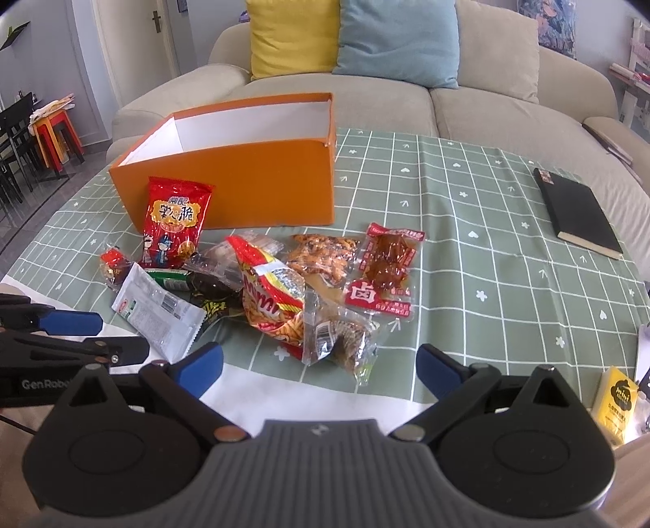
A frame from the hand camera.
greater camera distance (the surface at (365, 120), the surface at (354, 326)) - The surface at (365, 120)
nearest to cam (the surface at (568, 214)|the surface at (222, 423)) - The surface at (222, 423)
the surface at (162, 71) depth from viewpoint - 2110 mm
